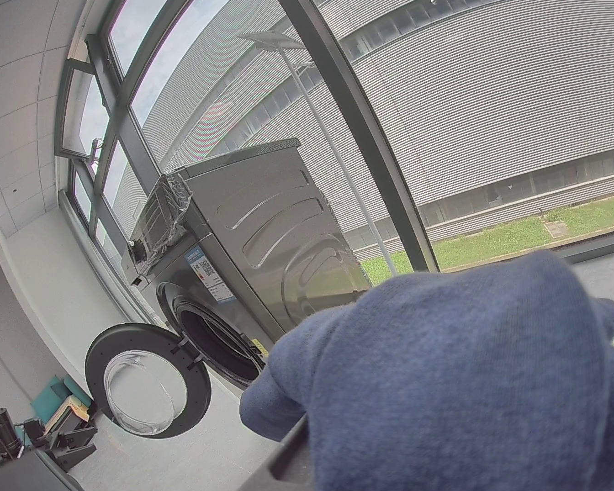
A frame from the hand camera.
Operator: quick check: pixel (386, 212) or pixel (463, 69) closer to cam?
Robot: pixel (463, 69)
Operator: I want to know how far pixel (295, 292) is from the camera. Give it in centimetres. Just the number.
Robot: 50
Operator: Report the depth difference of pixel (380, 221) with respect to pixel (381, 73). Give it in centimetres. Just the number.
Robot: 27
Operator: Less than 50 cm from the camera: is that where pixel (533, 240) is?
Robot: no
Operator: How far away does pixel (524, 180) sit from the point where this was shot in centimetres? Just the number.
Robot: 67
